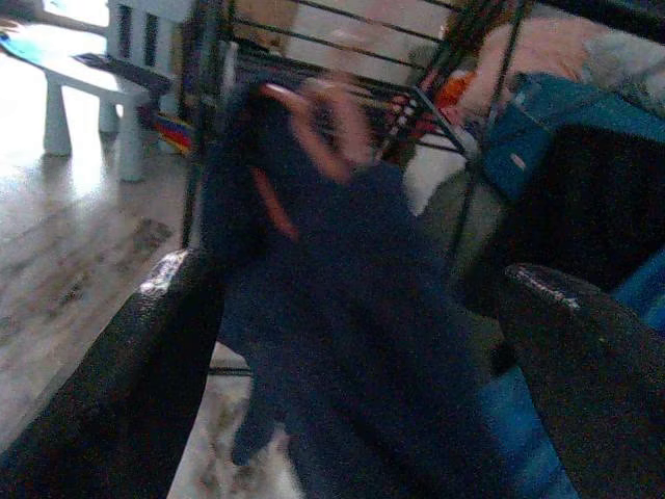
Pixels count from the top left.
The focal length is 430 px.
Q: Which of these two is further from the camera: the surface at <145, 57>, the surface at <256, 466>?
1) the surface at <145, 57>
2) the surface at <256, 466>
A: 1
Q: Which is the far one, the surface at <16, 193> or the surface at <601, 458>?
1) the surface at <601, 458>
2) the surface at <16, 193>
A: 2
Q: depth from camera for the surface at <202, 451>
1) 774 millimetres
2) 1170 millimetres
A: 1
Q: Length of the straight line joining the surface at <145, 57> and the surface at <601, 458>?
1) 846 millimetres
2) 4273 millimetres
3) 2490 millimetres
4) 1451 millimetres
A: 4
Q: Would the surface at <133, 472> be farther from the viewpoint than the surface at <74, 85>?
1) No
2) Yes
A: 1
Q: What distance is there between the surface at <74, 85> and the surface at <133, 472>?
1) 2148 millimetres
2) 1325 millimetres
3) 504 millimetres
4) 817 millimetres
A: 2
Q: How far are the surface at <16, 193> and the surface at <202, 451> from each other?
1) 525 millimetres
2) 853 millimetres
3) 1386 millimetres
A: 2
